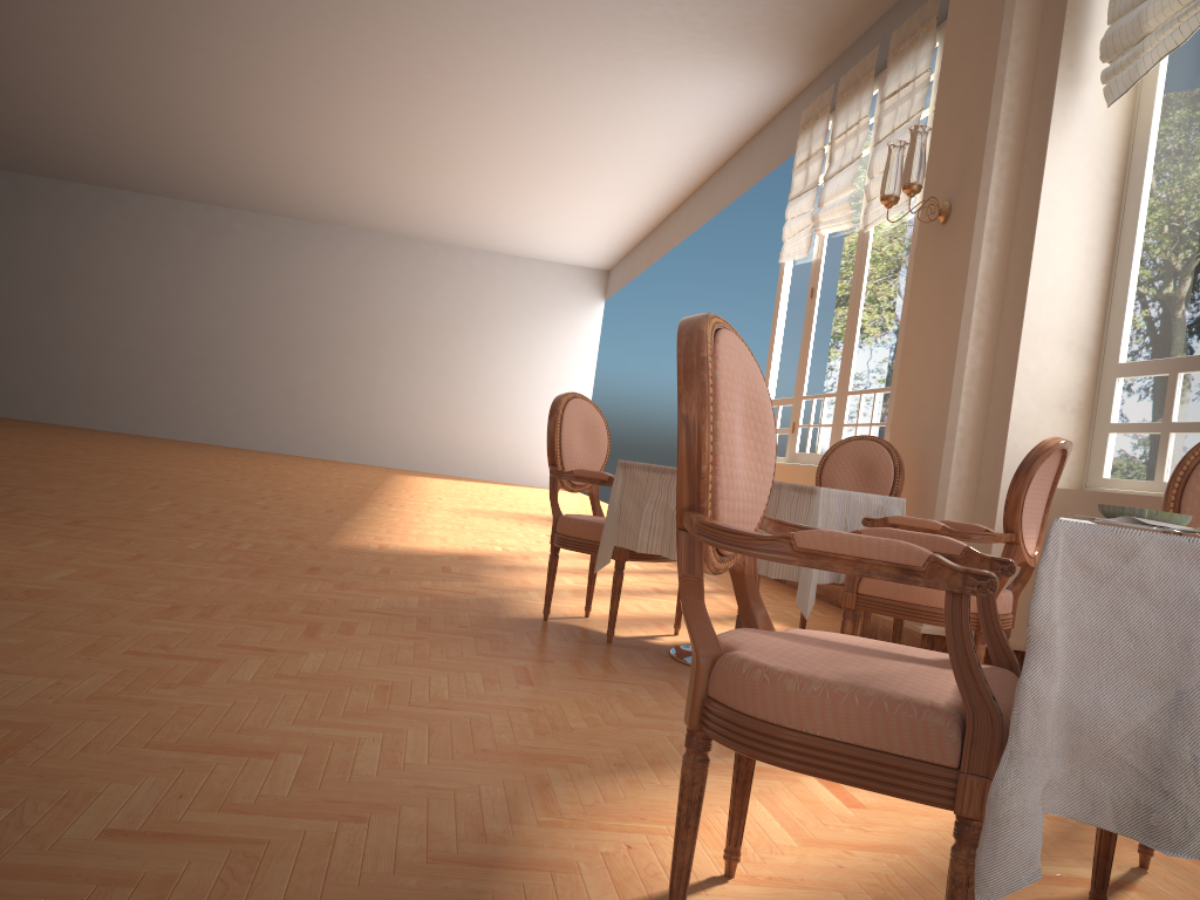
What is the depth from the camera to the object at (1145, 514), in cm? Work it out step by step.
Edges: (1098, 509), (1191, 520)
Physical size across the line of sight ≈ 12.9 cm
Size in pixels = √((1191 - 1098)² + (520 - 509)²) = 94 px
Focal length ≈ 1040 px
Distance = focal length · physical size / size in pixels = 1040 · 12.9 / 94 = 142.7 cm
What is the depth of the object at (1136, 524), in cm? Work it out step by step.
Edges: (1089, 518), (1181, 529)
Physical size across the line of sight ≈ 12.1 cm
Size in pixels = √((1181 - 1089)² + (529 - 518)²) = 93 px
Distance = focal length · physical size / size in pixels = 1040 · 12.1 / 93 = 135.3 cm
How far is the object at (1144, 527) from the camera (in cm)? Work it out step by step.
Edges: (1089, 518), (1199, 534)
Physical size across the line of sight ≈ 14.1 cm
Size in pixels = √((1199 - 1089)² + (534 - 518)²) = 111 px
Distance = focal length · physical size / size in pixels = 1040 · 14.1 / 111 = 132.1 cm
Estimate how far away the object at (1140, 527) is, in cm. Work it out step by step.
Edges: (1091, 518), (1192, 533)
Physical size across the line of sight ≈ 13.1 cm
Size in pixels = √((1192 - 1091)² + (533 - 518)²) = 102 px
Distance = focal length · physical size / size in pixels = 1040 · 13.1 / 102 = 133.6 cm
